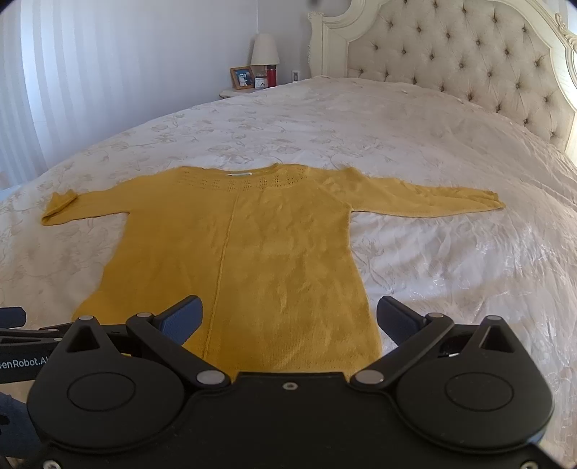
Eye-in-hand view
<question>Please tell me the depth of the point at [271, 296] as seen from the camera.</question>
<answer>Approximately 31.9 centimeters.</answer>
<question>Please report the distance between the lens and the lamp.</question>
<answer>It's about 145.9 centimeters away.</answer>
<question>Estimate how far from the lens the point at [236, 12] is.</question>
<answer>Estimated at 134.6 centimeters.</answer>
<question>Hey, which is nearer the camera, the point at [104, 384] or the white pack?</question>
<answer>I don't see the white pack anywhere in the frame.</answer>
